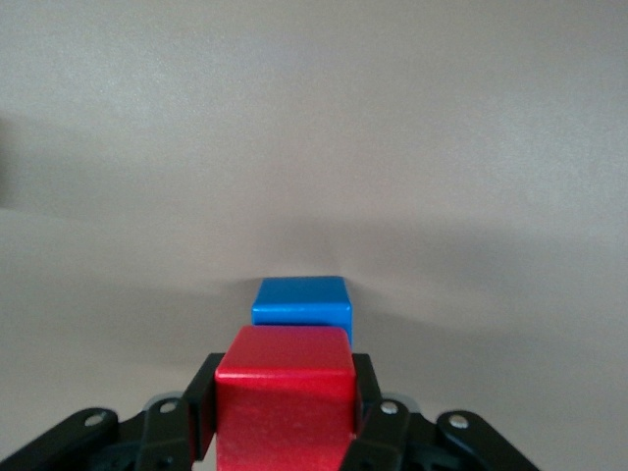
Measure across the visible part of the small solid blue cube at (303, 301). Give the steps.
True size ≈ 5.0 cm
Edges: (258, 293), (352, 310)
Apparent size = √((352 − 258)² + (310 − 293)²) = 96 px
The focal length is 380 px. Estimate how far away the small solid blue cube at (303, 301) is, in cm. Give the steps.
Distance = focal length × true size / apparent size = 380 × 5.0 / 96 = 19.8 cm
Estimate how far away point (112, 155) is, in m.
0.211
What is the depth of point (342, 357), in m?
0.142
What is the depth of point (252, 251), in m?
0.223
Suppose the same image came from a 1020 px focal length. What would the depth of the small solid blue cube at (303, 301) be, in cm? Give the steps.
Distance = focal length × true size / apparent size = 1020 × 5.0 / 96 = 53.1 cm
